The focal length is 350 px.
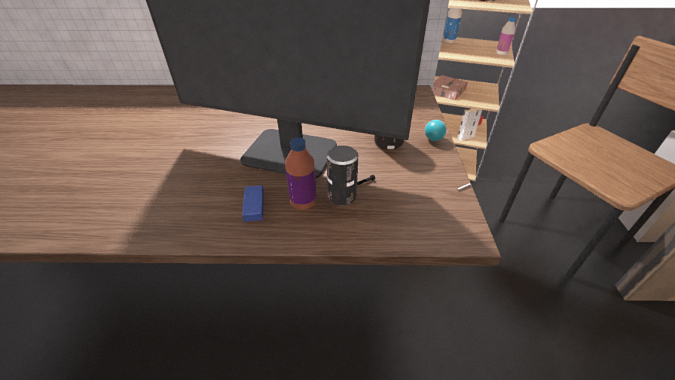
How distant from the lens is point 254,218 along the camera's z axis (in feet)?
2.424

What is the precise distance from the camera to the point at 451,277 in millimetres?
1540

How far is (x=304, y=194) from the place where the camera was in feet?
2.436

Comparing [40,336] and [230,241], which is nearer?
[230,241]

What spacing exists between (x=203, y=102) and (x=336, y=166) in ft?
1.414

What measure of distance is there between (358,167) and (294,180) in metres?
0.219

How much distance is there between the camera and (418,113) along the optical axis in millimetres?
1078

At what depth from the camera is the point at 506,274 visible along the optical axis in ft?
5.096

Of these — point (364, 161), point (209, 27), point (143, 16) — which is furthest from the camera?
point (143, 16)

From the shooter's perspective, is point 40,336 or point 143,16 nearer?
point 143,16

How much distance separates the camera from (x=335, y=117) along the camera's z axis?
2.642ft

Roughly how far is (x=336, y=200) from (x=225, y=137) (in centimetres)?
41.7

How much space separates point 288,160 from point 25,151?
2.550ft

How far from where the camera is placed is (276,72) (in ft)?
2.540

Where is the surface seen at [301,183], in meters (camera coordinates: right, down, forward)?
(-0.074, -0.013, 0.720)

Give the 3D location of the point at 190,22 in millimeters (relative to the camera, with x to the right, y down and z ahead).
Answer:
(-319, -363, 759)

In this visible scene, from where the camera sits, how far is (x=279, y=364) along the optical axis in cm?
127.0

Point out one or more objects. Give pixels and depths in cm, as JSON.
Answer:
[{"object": "can", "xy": [342, 174], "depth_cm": 71.3}, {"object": "ball", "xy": [435, 130], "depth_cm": 92.6}, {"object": "monitor", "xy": [297, 65], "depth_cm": 74.9}, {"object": "block", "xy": [253, 203], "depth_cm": 75.3}]
